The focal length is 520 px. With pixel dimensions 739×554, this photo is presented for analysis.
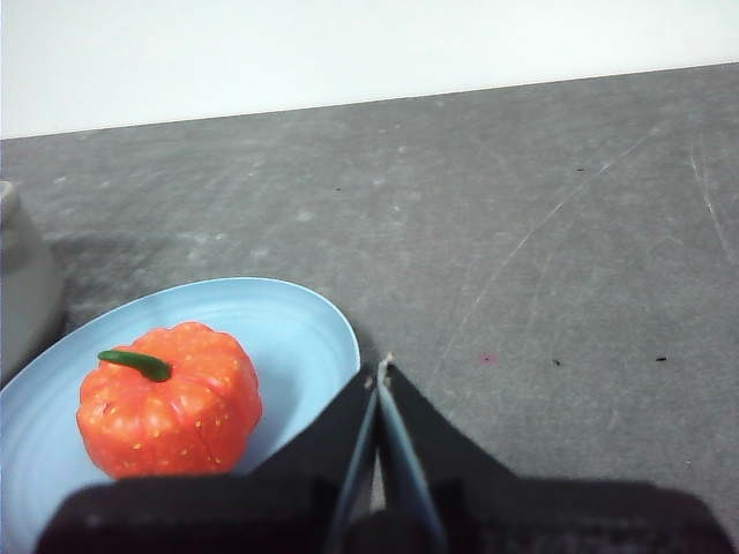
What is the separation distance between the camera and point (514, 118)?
0.601m

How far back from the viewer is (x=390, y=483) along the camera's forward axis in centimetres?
10.5

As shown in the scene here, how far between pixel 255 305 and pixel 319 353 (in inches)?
2.59

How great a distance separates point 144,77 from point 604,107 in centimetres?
63.0

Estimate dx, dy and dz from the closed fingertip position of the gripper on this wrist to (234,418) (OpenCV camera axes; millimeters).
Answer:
(-64, 38, 100)

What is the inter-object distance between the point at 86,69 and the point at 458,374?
2.505ft

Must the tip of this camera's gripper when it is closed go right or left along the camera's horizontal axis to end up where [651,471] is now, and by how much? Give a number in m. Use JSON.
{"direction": "right", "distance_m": 0.117}

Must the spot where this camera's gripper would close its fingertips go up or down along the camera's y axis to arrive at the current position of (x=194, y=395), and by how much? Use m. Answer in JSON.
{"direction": "down", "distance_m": 0.026}

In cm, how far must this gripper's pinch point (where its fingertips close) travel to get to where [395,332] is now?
19.0

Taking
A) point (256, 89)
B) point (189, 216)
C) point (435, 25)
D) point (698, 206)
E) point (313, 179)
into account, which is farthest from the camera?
point (256, 89)

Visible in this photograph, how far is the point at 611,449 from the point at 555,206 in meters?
0.232

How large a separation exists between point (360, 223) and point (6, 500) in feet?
0.975

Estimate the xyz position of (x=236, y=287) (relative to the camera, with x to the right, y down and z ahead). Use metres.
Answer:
(-0.096, 0.008, 0.350)

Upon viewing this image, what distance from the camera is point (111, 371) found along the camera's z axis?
0.238 m

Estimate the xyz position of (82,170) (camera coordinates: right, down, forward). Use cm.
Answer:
(-37.2, -13.2, 65.7)

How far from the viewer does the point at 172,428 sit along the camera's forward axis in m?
0.216

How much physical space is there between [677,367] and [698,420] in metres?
0.034

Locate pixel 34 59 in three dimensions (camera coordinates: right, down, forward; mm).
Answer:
(-507, -319, 765)

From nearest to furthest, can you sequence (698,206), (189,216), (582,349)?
(582,349)
(698,206)
(189,216)

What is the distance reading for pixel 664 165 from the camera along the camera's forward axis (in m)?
0.452

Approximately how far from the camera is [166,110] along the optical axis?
79.2 cm

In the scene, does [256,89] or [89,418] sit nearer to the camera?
[89,418]

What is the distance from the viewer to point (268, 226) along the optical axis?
464mm

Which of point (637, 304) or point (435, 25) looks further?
point (435, 25)

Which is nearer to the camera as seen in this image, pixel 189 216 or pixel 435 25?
pixel 189 216

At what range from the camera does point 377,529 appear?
2.57 inches

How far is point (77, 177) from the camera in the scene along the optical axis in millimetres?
639
